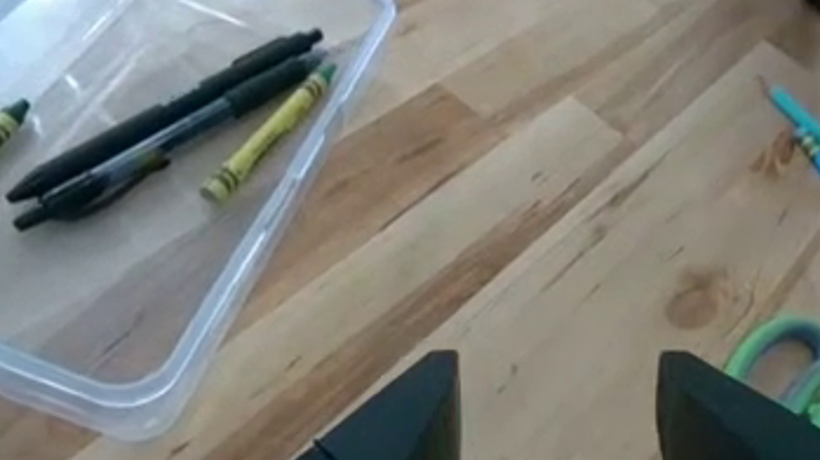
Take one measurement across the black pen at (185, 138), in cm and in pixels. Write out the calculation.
True size ≈ 13.6 cm
Endpoints: (25, 229), (321, 62)
Apparent size = √((321 - 25)² + (229 - 62)²) = 340 px
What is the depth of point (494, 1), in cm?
40.0
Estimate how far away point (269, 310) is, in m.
0.27
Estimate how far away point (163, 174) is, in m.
0.29
